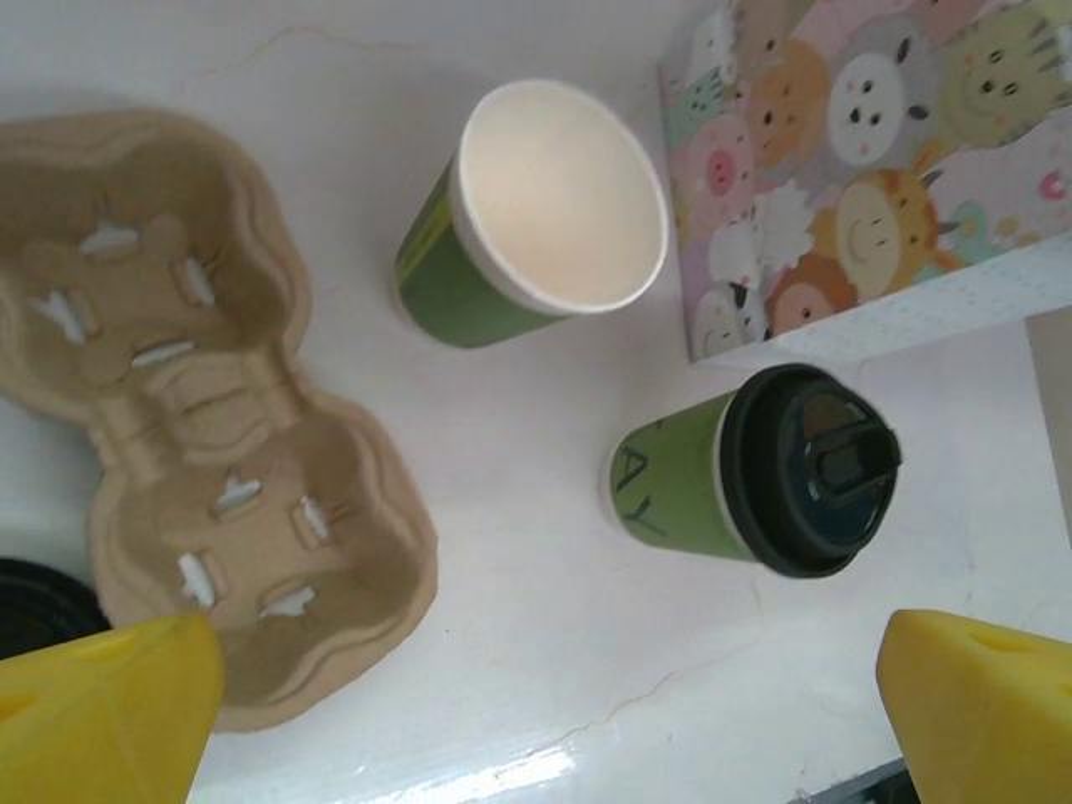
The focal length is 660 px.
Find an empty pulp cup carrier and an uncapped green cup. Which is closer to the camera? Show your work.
Empty pulp cup carrier: pixel (203, 421), depth ≈ 21.8 cm
Uncapped green cup: pixel (536, 220), depth ≈ 30.6 cm
Depths: 21.8 < 30.6
Closer: empty pulp cup carrier
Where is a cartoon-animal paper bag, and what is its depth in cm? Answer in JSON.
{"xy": [871, 151], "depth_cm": 29.7}
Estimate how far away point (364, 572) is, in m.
0.266
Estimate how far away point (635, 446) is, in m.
0.329
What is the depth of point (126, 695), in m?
0.075
